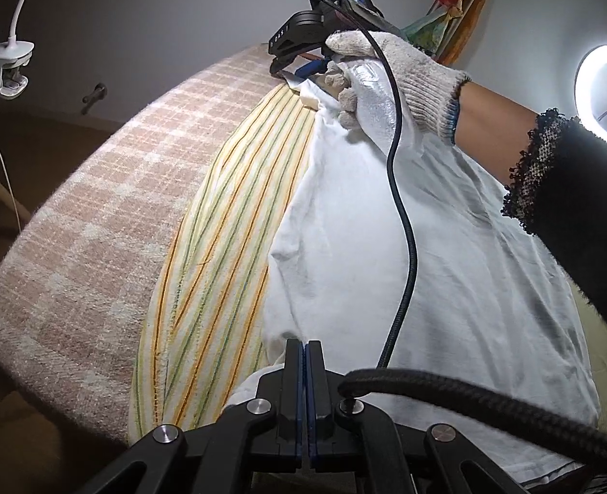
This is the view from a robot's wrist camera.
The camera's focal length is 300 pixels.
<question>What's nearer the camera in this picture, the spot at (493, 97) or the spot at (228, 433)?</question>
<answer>the spot at (228, 433)</answer>
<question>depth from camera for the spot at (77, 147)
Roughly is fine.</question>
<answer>0.66 m</answer>
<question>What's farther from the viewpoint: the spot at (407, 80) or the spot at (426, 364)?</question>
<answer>the spot at (407, 80)</answer>
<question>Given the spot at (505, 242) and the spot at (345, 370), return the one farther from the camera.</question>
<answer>the spot at (505, 242)</answer>
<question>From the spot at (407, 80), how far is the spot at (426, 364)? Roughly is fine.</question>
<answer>0.21 m</answer>
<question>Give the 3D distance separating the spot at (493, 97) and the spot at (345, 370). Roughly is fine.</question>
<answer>0.20 m</answer>
